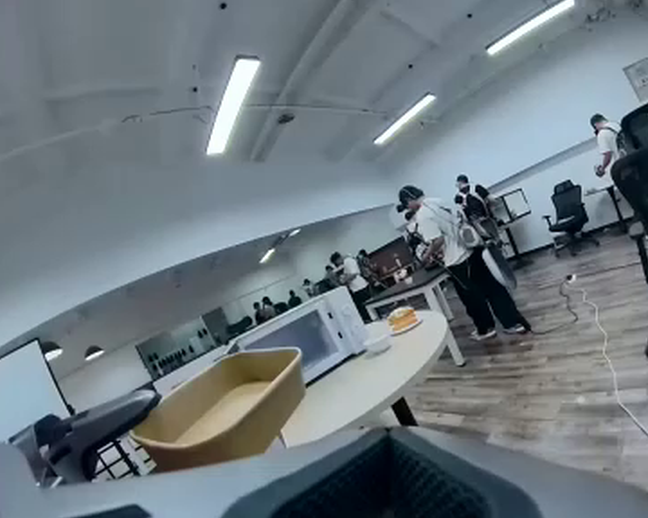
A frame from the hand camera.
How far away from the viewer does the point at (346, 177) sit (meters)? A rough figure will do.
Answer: ~4.87 meters
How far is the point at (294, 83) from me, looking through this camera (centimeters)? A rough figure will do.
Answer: ~308 centimeters
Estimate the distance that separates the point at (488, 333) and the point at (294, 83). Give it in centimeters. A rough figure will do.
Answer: ~343 centimeters
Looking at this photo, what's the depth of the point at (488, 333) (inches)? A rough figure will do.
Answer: ~75 inches
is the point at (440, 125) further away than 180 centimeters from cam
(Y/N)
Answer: Y
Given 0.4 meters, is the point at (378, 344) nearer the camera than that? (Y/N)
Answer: N
